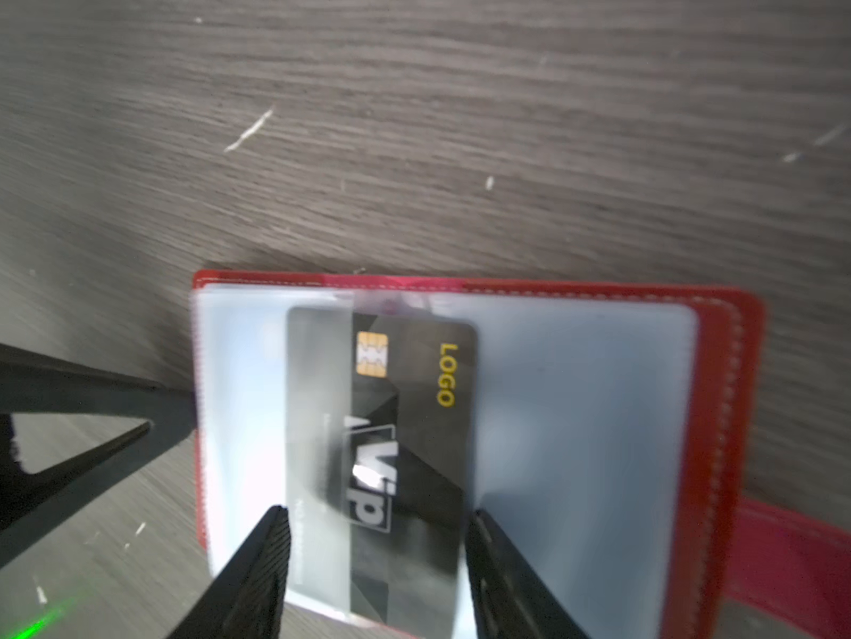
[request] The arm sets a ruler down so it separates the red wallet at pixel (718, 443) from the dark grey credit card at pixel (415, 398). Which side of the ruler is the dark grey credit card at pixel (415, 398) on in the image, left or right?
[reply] left
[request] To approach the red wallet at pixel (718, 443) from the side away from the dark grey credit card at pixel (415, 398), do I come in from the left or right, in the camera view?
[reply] right
